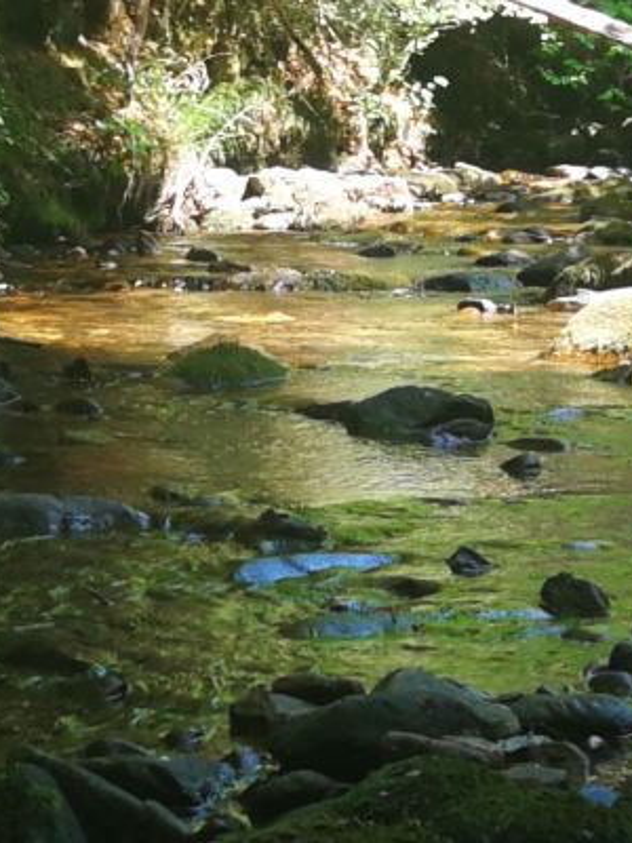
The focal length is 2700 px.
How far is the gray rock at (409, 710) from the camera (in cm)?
410.9
